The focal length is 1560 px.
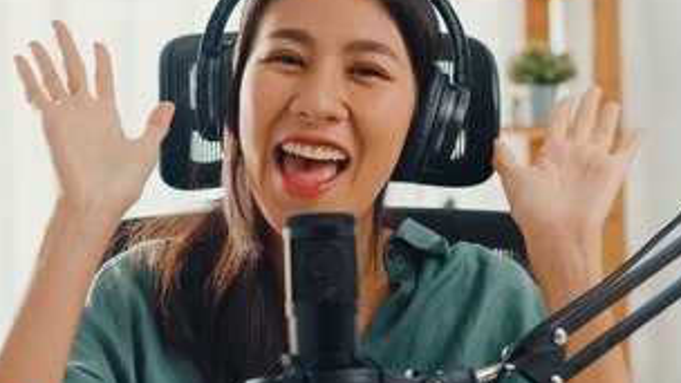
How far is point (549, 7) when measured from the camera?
479 cm

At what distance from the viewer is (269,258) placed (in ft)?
5.10

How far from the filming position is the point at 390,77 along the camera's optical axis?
145cm

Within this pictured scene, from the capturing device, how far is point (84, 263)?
49.5 inches

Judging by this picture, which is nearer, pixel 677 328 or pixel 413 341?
pixel 413 341

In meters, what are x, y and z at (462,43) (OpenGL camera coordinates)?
(0.12, 0.14, -1.50)

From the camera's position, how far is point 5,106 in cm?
403

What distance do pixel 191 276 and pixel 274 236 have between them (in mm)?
95

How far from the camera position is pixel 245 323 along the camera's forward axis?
59.4 inches

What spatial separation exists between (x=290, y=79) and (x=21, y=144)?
8.97 feet

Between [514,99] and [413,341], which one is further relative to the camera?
[514,99]

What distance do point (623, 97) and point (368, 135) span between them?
3.29 m

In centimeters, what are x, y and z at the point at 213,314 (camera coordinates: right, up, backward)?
(-12, -12, -152)

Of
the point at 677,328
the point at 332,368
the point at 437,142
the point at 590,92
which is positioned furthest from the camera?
the point at 677,328

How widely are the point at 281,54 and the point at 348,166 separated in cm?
13

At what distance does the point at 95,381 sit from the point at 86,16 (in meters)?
2.80

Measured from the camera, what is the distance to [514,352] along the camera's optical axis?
0.87 m

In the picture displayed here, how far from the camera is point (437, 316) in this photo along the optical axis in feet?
5.05

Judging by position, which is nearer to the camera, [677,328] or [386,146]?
[386,146]

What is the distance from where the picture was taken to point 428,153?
1.48 meters

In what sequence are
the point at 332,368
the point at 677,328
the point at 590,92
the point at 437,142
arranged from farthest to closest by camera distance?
the point at 677,328
the point at 437,142
the point at 590,92
the point at 332,368

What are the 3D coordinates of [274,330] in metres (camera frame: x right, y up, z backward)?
(-0.06, -0.14, -1.52)

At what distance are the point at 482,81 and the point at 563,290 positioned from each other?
41cm
